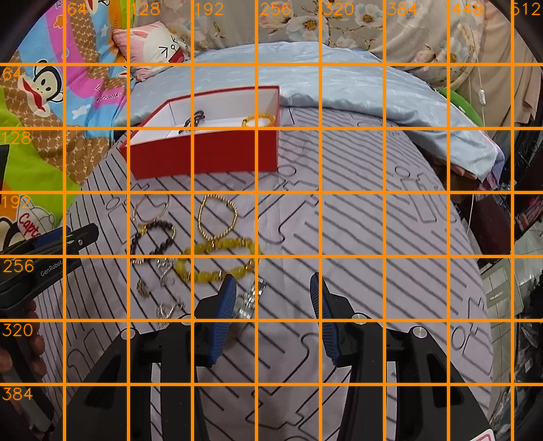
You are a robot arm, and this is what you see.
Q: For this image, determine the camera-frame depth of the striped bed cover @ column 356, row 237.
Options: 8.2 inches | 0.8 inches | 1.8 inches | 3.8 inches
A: 8.2 inches
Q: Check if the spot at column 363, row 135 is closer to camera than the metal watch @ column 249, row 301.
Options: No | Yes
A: No
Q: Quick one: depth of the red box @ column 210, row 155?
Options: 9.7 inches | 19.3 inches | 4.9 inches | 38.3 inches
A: 9.7 inches
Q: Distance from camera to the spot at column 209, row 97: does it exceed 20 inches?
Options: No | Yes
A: No
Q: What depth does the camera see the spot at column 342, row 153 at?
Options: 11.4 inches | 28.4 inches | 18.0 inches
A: 11.4 inches
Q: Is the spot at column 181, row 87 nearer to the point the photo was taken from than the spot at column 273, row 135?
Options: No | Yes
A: No
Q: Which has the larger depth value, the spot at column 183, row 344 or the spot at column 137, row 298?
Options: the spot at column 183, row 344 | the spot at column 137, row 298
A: the spot at column 137, row 298
